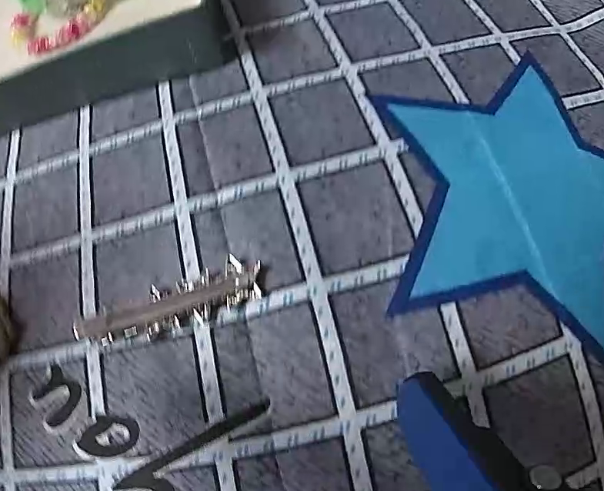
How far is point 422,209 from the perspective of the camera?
16.1 centimetres

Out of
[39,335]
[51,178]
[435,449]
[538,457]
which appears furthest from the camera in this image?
[51,178]

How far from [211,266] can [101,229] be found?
48mm

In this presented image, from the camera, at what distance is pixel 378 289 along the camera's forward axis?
0.150m

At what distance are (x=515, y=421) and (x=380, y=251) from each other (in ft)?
0.234

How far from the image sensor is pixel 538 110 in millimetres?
175

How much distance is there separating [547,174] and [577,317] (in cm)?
5.4

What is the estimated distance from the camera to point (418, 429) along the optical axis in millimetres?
99

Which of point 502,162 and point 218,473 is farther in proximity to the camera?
point 502,162

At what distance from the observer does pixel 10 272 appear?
0.163 meters

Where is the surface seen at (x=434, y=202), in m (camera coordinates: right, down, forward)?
(0.047, -0.015, 0.162)

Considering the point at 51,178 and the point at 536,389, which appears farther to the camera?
the point at 51,178

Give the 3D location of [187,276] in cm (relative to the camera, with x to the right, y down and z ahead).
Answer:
(-3.9, 1.1, 15.7)

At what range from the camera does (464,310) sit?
0.145m

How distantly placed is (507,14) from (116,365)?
0.233 metres

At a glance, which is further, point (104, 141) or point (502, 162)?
point (104, 141)

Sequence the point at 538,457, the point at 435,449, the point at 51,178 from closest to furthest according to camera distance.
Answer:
the point at 435,449
the point at 538,457
the point at 51,178

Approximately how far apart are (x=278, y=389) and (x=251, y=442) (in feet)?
0.060

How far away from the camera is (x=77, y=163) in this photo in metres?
0.183

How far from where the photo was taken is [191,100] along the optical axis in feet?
0.625

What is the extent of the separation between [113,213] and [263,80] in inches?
3.29

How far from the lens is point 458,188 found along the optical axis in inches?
6.41

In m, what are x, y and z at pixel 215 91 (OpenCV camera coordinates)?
(-0.035, -0.066, 0.191)
